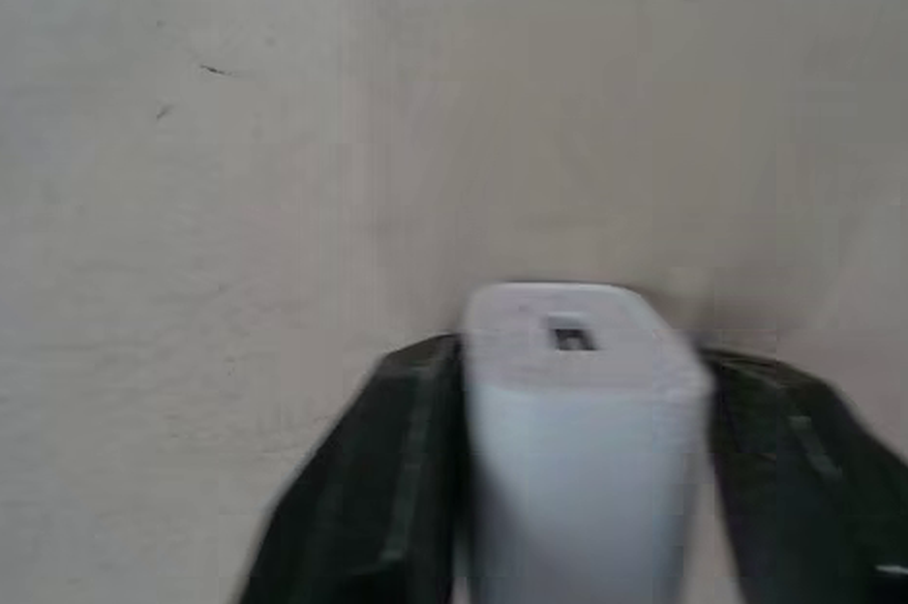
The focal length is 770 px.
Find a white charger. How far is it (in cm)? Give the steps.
Location: (591, 393)
Edges: (474, 511), (691, 505)
Apparent size = sqrt((691 - 474)**2 + (511 - 505)**2) = 217 px
True size ~ 2.2 cm
Distance = focal length * true size / apparent size = 770 * 2.2 / 217 = 7.8 cm
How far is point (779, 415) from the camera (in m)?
0.077
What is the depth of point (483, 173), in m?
0.097
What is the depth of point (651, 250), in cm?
10.0
